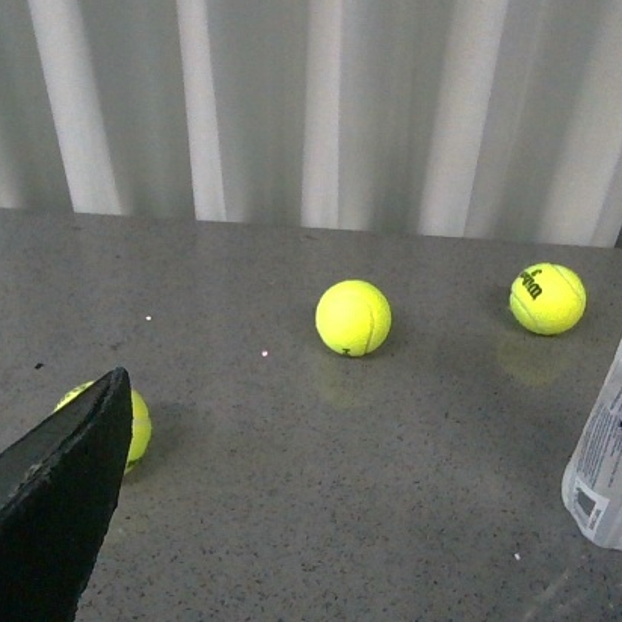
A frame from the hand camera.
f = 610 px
Q: In the real world, how wide is the printed tennis ball at (548,296) in cm? A rough figure will do. Number only.
A: 7
